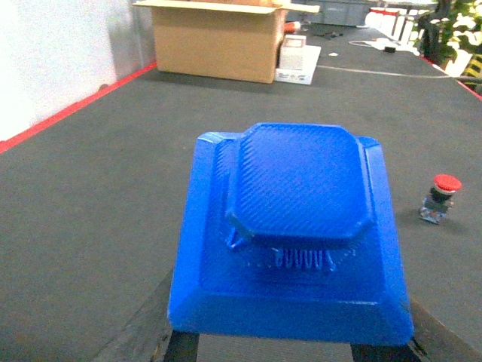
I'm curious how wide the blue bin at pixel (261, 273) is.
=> Something like 4.8 cm.
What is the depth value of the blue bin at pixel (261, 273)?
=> Roughly 6.4 cm.
